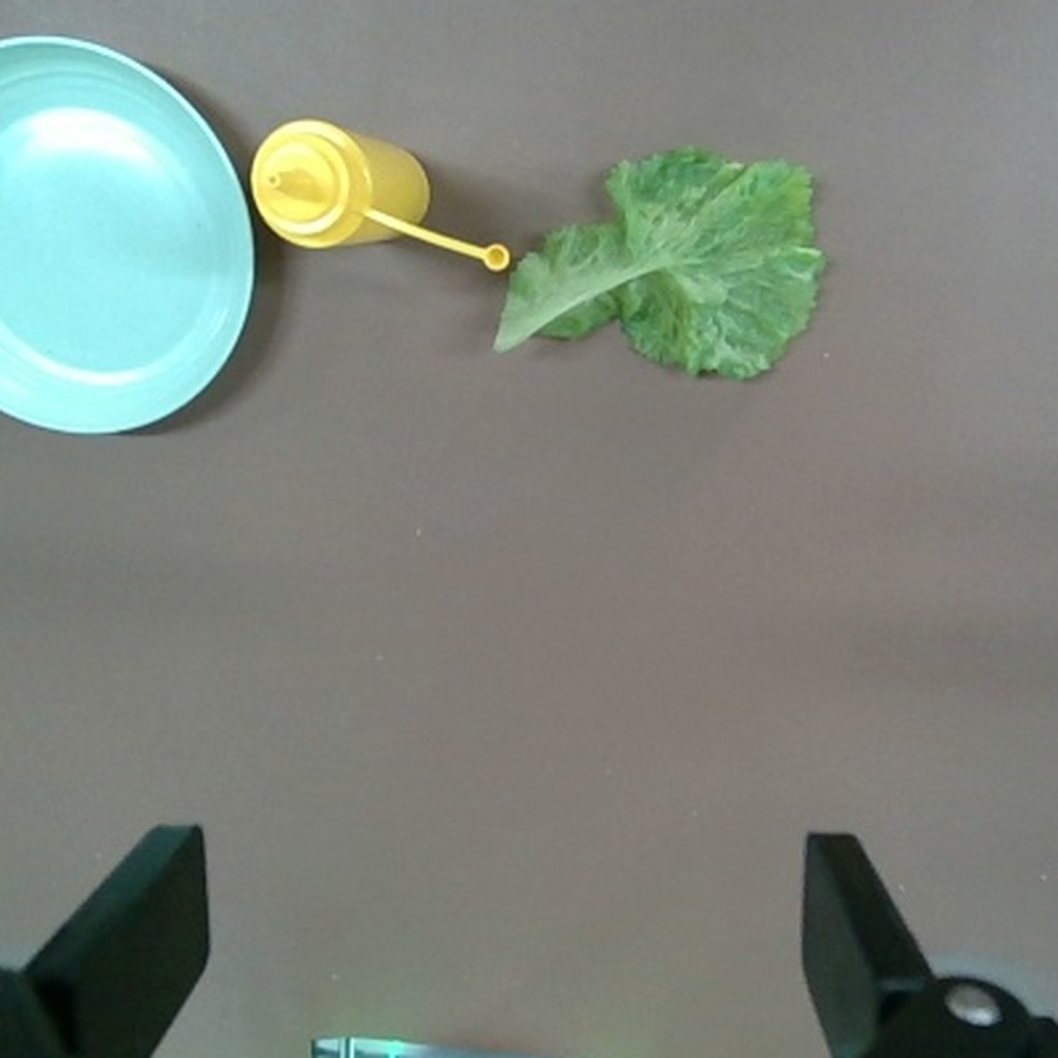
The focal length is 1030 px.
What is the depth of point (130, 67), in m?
0.497
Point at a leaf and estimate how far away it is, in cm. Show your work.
Position in the image: (708, 262)
Endpoints: (548, 243), (818, 276)
Apparent size = sqrt((818 - 548)^2 + (276 - 243)^2) = 272 px
Actual size: about 13.9 cm
Depth = focal length * actual size / apparent size = 1030 * 13.9 / 272 = 52.6 cm
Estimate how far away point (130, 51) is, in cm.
52.0
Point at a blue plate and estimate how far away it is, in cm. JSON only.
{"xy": [62, 204], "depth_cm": 53.5}
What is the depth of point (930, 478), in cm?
55.7
